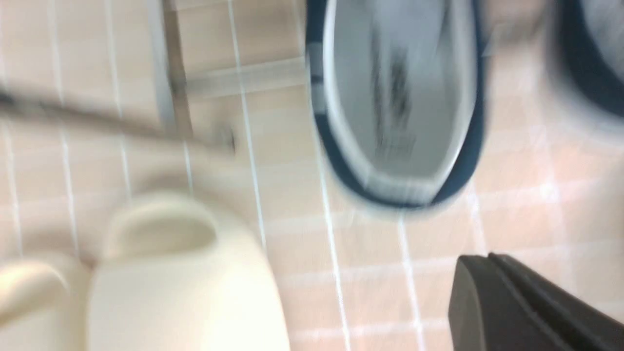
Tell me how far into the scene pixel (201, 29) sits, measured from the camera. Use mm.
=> 311 mm
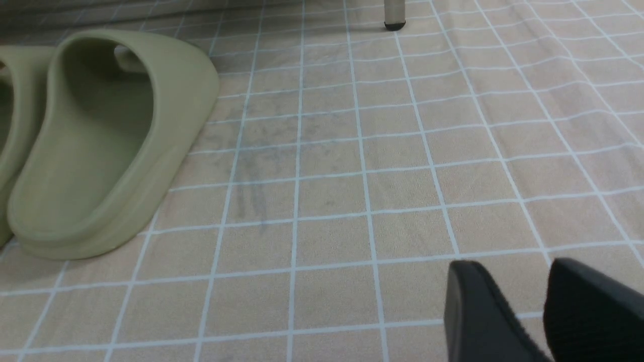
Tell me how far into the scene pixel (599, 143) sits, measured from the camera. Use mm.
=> 324 mm
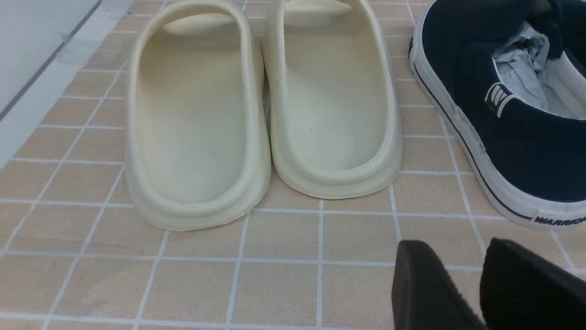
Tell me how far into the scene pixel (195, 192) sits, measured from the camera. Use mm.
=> 263 mm
